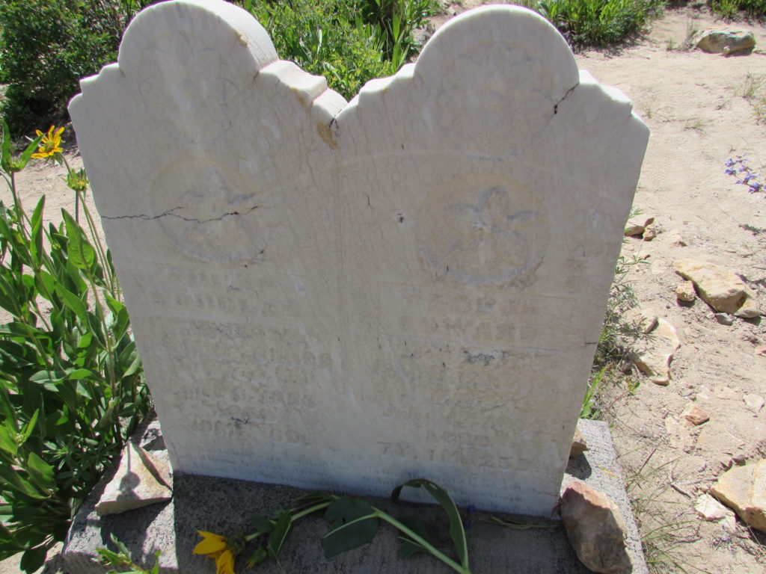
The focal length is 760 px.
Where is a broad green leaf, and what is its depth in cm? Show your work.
Position in the image: (447, 508)
Endpoints: (415, 478), (467, 566)
Span in the image = √((467 - 415)² + (566 - 478)²) = 102 px
Physical span ≈ 11.2 cm
Distance from the camera = focal length · physical span / span in the image = 760 · 11.2 / 102 = 83.5 cm
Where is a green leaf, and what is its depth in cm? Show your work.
Position in the image: (37, 232)
Endpoints: (35, 265), (40, 196)
Span in the image = √((40 - 35)² + (265 - 196)²) = 69 px
Physical span ≈ 8.3 cm
Distance from the camera = focal length · physical span / span in the image = 760 · 8.3 / 69 = 91.4 cm
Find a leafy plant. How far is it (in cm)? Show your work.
Position in the image: (616, 315)
Endpoints: (609, 363), (632, 255)
Span in the image = √((632 - 609)² + (363 - 255)²) = 110 px
Physical span ≈ 18.5 cm
Distance from the camera = focal length · physical span / span in the image = 760 · 18.5 / 110 = 127.8 cm
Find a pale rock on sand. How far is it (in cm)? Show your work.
Position in the image: (719, 287)
Endpoints: (675, 261), (759, 313)
Span in the image = √((759 - 675)² + (313 - 261)²) = 99 px
Physical span ≈ 17.0 cm
Distance from the camera = focal length · physical span / span in the image = 760 · 17.0 / 99 = 130.5 cm
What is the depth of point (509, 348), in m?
0.795
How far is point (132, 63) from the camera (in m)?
0.716
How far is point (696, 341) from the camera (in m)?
1.254
